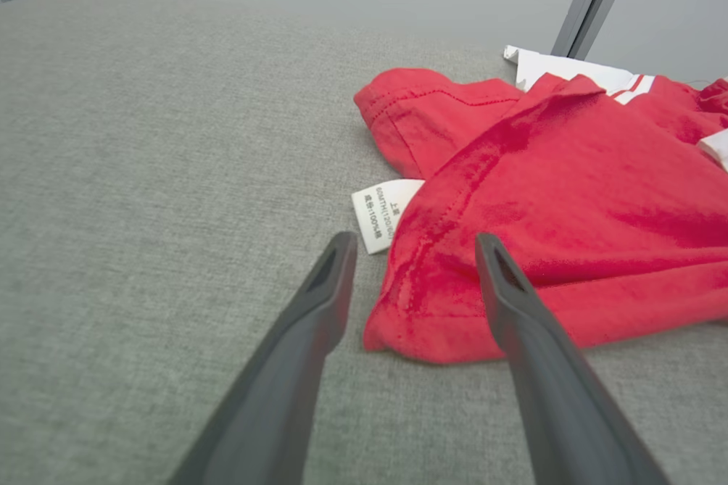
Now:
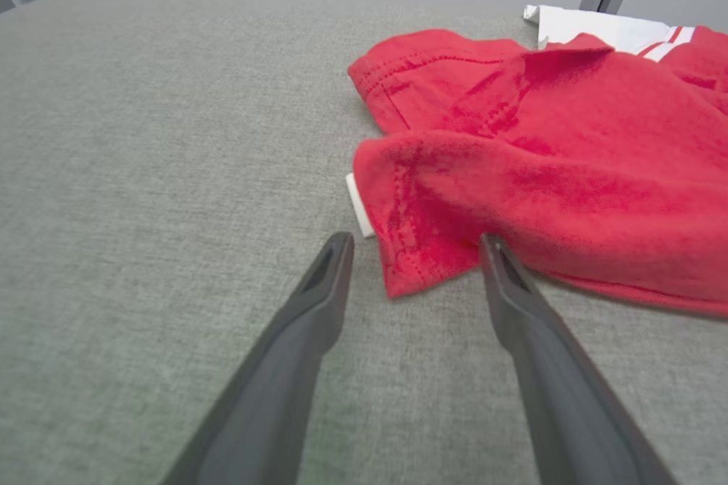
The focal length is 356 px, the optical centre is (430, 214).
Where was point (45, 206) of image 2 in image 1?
[48, 214]
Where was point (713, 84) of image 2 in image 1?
[670, 131]
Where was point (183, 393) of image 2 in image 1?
[189, 395]
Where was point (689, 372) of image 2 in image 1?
[633, 384]
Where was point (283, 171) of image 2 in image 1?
[282, 192]
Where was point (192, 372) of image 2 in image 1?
[198, 376]
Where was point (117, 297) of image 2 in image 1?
[125, 305]
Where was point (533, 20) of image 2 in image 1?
[512, 60]
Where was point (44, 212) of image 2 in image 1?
[48, 219]
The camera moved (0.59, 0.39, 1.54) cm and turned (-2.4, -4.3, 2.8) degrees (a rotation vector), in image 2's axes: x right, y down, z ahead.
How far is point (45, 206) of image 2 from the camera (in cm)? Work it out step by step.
In image 1: (48, 214)
Lens distortion: too large to triangulate
Depth by eye ≈ 12.2 cm
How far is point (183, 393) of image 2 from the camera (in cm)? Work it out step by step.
In image 1: (189, 395)
Lens distortion: too large to triangulate
Depth by eye ≈ 8.9 cm
